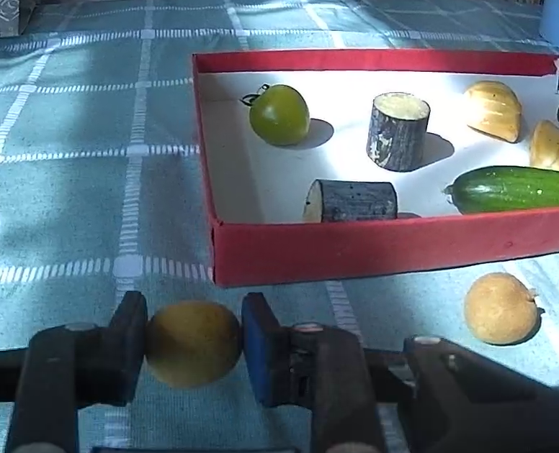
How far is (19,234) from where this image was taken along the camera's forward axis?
236 millimetres

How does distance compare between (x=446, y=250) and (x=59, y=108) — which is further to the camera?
(x=59, y=108)

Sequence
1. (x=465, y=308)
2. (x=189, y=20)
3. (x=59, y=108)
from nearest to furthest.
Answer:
(x=465, y=308)
(x=59, y=108)
(x=189, y=20)

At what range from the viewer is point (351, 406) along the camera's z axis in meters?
0.08

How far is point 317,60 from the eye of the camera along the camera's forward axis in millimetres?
359

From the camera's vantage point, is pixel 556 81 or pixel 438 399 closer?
pixel 438 399

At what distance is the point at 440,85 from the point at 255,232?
0.24 metres

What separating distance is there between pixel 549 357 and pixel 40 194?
257 millimetres

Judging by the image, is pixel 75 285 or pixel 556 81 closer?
pixel 75 285

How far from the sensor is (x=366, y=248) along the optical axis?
0.22 meters

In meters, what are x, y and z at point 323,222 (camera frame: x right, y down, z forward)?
(0.017, -0.001, 0.214)

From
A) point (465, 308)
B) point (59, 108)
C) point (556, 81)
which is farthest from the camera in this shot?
point (556, 81)

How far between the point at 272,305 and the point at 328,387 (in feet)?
0.44

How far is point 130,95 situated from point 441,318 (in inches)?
10.47

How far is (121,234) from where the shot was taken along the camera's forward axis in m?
0.24

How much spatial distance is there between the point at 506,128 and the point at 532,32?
1.114ft

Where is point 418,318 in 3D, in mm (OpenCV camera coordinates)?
(58, 39, 216)

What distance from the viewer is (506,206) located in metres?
0.25

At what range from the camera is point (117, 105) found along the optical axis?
1.159ft

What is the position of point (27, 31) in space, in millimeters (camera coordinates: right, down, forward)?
(-246, -192, 462)

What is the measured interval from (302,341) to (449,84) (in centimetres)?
32.6

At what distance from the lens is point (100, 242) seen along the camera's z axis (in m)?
0.23

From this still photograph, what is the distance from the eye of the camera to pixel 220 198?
10.55 inches
